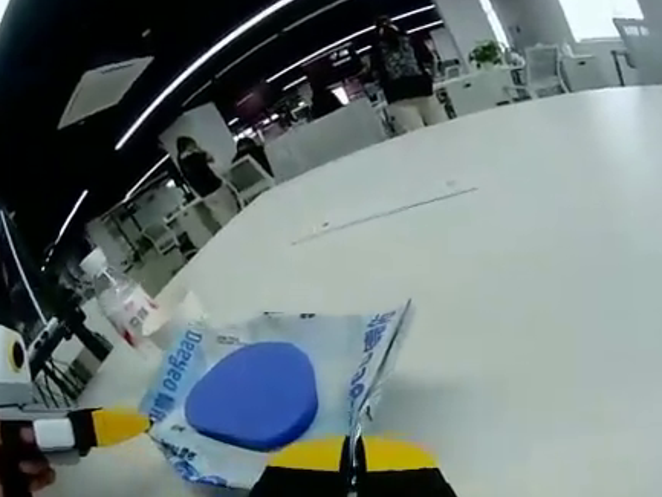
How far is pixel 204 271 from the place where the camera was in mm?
676

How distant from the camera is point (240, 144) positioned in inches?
122.73

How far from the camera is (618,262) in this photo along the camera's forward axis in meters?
0.170

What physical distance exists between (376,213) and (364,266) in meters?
0.136

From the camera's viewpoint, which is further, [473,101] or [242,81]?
[242,81]

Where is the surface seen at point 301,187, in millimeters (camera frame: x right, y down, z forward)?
(-84, -178, 919)

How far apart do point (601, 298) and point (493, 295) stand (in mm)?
84

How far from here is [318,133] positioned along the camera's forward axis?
1.139m

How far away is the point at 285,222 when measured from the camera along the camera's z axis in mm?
662

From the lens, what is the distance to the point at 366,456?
3.34 inches

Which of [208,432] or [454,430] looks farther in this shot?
[208,432]

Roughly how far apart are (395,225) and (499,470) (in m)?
0.316

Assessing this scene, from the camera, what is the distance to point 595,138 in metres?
0.358

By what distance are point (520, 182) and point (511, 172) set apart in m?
0.045

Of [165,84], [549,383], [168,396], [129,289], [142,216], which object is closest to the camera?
[549,383]

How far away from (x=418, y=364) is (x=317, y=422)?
0.270 feet

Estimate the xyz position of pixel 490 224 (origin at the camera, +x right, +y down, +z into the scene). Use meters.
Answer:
(0.160, -0.029, 0.299)

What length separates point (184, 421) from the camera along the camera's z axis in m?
0.188

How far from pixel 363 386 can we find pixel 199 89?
564.1cm

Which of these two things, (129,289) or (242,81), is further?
(242,81)

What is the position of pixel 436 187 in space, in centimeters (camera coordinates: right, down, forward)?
(15.1, -9.2, 44.5)

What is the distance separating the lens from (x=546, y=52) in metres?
1.919

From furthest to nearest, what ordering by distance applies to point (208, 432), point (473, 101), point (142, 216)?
point (142, 216)
point (473, 101)
point (208, 432)
